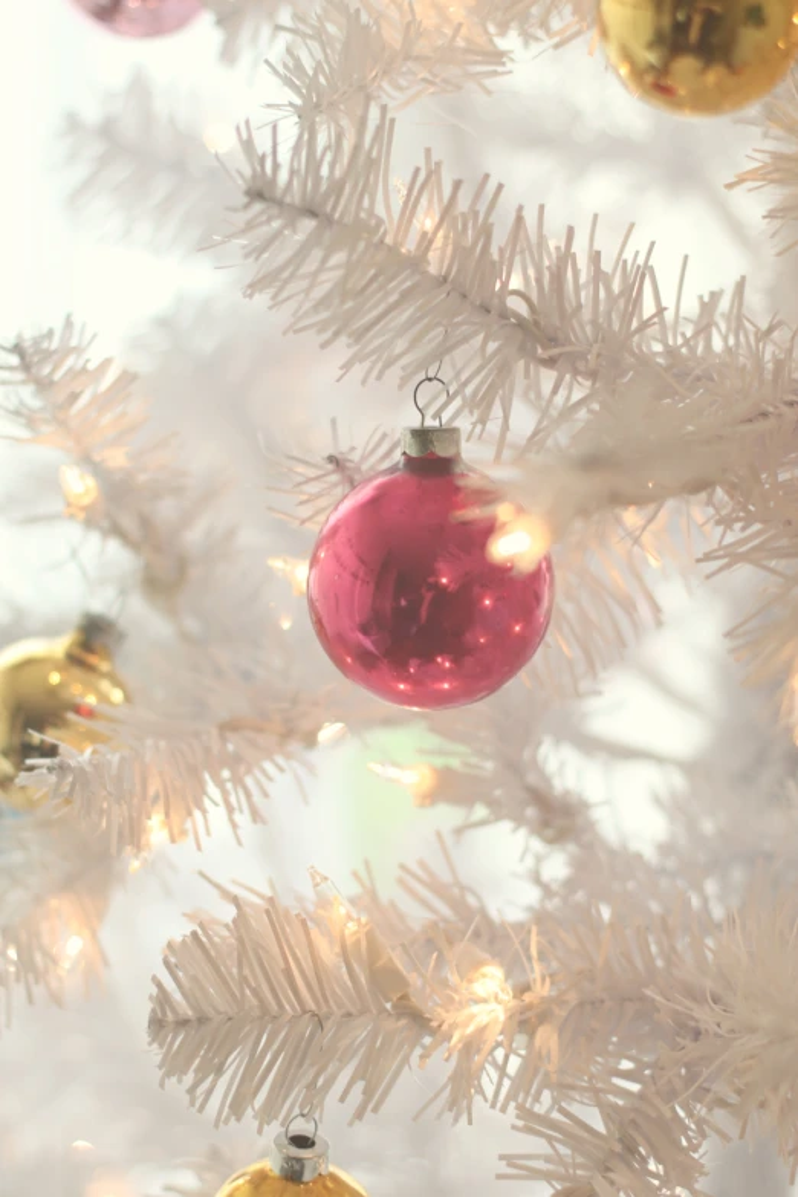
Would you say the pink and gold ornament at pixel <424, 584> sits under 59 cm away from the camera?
Yes.

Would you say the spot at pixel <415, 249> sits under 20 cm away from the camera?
No.

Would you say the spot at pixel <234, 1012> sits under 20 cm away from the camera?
No.

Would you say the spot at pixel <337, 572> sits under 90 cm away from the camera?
Yes.

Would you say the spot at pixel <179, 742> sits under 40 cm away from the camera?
No.

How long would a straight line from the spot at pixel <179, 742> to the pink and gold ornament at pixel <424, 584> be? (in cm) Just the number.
13.3

